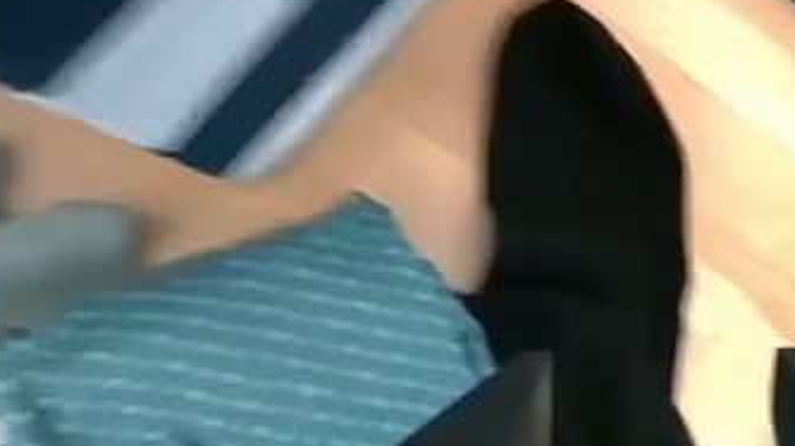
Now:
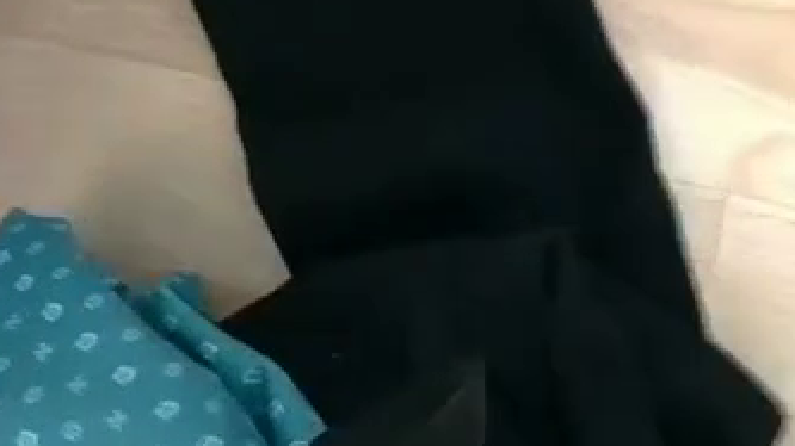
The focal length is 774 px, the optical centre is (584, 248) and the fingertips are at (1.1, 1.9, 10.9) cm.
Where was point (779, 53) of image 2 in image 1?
[758, 283]
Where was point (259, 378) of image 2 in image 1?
[469, 329]
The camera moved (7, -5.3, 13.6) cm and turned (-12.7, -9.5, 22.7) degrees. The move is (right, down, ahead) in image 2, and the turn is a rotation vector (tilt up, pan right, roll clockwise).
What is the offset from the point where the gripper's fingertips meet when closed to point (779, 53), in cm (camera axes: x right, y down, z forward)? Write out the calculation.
In image 1: (758, 283)
Lens distortion: small
Without the rotation = (758, 283) rotated by (12.7, 9.5, -22.7) degrees = (868, 8)
Shift in x = 868 − 779 = 89 px
Pixels from centre = 868 − 584 = 284 px
Depth = (focal length × move right − pixels from centre × move ahead) / shift = (774 × 7 − 284 × 13.6) / 89 = (5418 − 3862.4) / 89 = 1555.6 / 89 = 17.5 cm
Right of the camera = (x − centre x) × depth / focal length = (779 − 584) × 17.5 / 774 = 4.4 cm
Down from the camera = (y − centre y) × depth / focal length = (53 − 248) × 17.5 / 774 = -4.4 cm
From the fingertips = (right, down, depth) − fingertips = (4.4, -4.4, 17.5) − (1.1, 1.9, 10.9) = (3.3, -6.3, 6.6) cm
Would the fingertips close on that exact spot? no
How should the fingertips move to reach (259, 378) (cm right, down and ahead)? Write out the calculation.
In image 1: (469, 329)
Lens distortion: small
Without the rotation = (469, 329) rotated by (12.7, 9.5, -22.7) degrees = (602, 174)
Shift in x = 602 − 259 = 343 px
Pixels from centre = 602 − 584 = 18 px
Depth = (focal length × move right − pixels from centre × move ahead) / shift = (774 × 7 − 18 × 13.6) / 343 = (5418 − 244.8) / 343 = 5173.2 / 343 = 15.1 cm
Right of the camera = (x − centre x) × depth / focal length = (259 − 584) × 15.1 / 774 = -6.3 cm
Down from the camera = (y − centre y) × depth / focal length = (378 − 248) × 15.1 / 774 = 2.5 cm
From the fingertips = (right, down, depth) − fingertips = (-6.3, 2.5, 15.1) − (1.1, 1.9, 10.9) = (-7.4, 0.6, 4.2) cm
Would the fingertips close on that exact spot? no
